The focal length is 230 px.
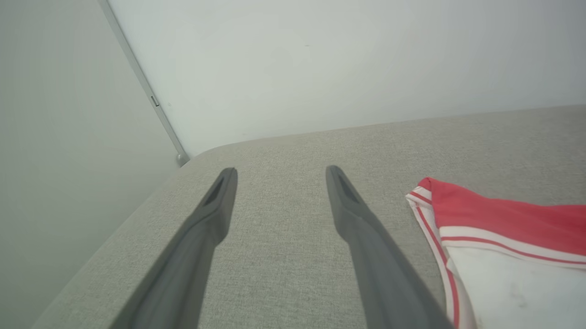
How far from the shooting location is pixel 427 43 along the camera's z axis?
20.99 inches

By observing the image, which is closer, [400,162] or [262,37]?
[400,162]

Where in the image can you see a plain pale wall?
(321,59)

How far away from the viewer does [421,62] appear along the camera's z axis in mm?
556

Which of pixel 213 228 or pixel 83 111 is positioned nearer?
pixel 213 228

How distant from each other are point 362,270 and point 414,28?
630 mm

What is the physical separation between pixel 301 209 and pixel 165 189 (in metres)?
0.293

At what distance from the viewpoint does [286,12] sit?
0.567 metres

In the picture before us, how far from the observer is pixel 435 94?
1.924 ft

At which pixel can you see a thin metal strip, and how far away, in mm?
(151, 98), 762 mm

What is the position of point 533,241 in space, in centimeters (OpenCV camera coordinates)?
(20.1, 7.2, 17.6)

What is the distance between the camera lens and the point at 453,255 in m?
0.188

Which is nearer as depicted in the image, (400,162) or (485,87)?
(400,162)

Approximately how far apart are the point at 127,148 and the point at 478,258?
826 mm

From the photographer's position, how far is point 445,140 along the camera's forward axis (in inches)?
13.45

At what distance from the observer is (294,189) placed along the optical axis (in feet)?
1.040

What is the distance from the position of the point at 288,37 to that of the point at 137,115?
1.749ft

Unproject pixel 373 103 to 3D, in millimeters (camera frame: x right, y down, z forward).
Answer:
(229, -150, 636)

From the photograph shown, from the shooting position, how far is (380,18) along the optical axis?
53.0cm
